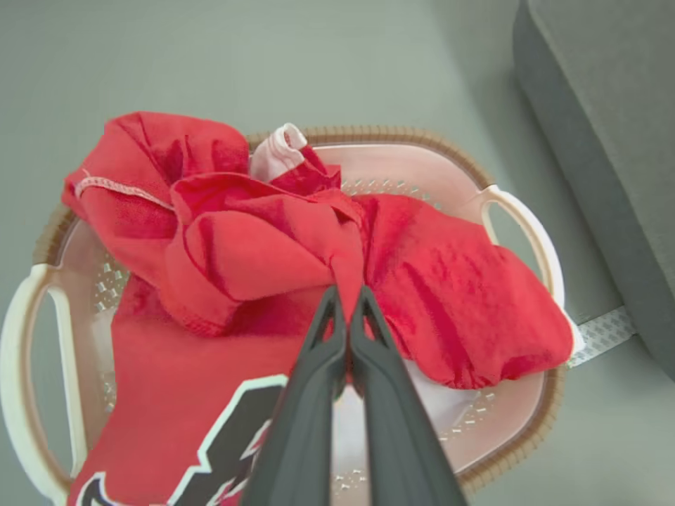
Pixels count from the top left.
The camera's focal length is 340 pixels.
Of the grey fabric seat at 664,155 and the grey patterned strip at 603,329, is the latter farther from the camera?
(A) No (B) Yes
B
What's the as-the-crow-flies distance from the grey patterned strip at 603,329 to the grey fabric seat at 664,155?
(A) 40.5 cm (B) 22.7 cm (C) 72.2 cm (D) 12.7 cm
B
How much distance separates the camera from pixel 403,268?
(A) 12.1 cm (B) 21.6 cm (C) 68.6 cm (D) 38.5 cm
B
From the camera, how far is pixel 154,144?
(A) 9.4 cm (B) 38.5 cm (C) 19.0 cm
C
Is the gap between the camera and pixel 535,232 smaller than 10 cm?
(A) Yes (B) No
B
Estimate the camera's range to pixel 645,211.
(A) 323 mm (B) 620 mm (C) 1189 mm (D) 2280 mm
A
